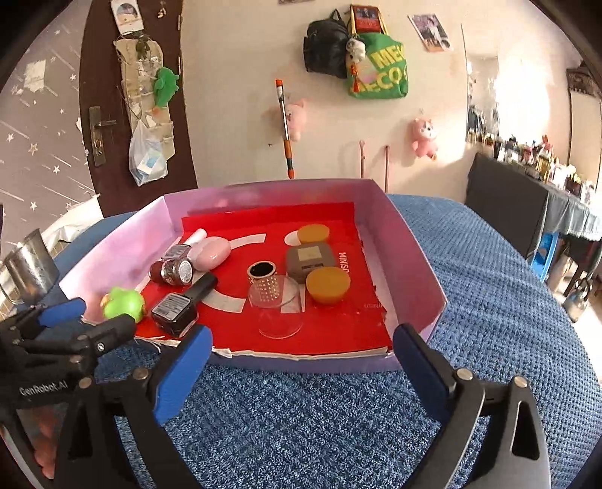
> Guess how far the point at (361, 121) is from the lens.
~42.5 in
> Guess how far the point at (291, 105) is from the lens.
~40.1 in
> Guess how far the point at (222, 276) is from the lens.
~9.5 in
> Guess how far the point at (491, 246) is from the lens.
~10.1 in
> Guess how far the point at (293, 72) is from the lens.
~37.1 in
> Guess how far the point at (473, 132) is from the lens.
~39.4 in
